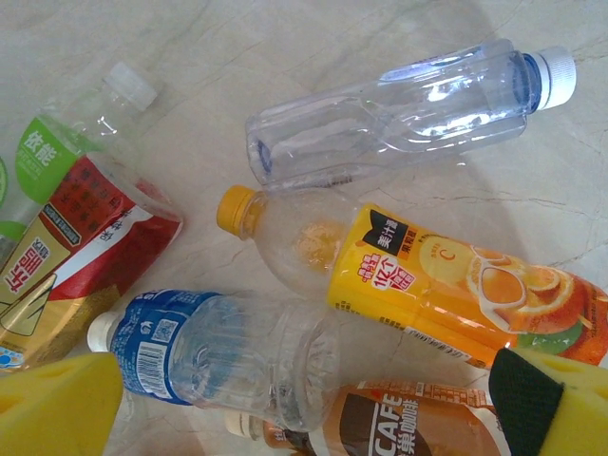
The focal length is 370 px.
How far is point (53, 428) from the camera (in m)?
0.069
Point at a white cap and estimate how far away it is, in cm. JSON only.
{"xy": [123, 78], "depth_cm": 25.1}
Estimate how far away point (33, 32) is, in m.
0.328
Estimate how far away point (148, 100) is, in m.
0.266
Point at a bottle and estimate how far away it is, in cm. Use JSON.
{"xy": [463, 100], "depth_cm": 20.4}
